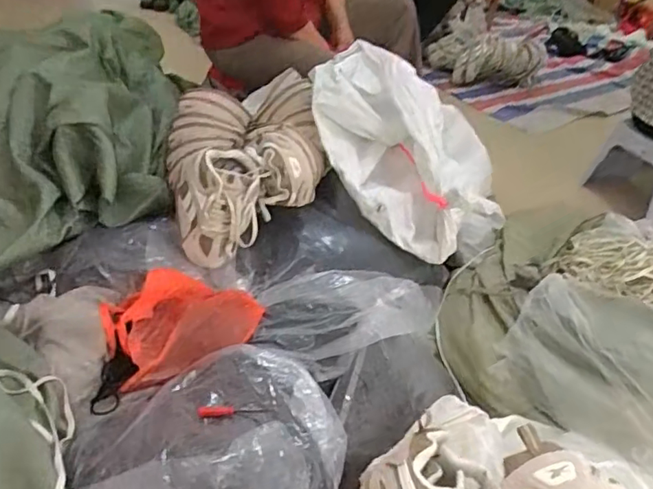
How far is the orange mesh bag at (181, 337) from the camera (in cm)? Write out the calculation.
Endpoints: (111, 355), (243, 290)
Actual size ≈ 25.3 cm
Size in the image = √((243 - 111)² + (355 - 290)²) = 147 px
Focal length ≈ 540 px
Distance = focal length · actual size / size in the image = 540 · 25.3 / 147 = 92.9 cm
